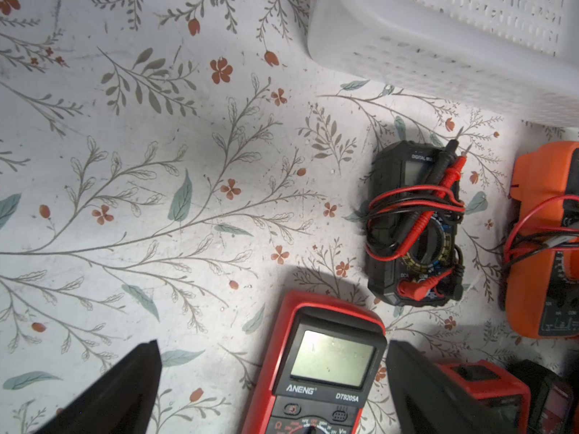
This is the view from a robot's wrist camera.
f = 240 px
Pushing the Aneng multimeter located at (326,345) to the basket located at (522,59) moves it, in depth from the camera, closer
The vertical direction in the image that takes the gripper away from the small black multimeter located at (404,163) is down.
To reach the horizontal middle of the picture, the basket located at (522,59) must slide left.
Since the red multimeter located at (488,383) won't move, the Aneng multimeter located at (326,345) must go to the right in the image to meet it.
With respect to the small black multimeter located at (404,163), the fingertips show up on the left side of the frame.
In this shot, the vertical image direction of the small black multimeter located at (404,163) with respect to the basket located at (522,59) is down.
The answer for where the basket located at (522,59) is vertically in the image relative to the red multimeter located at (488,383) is up.
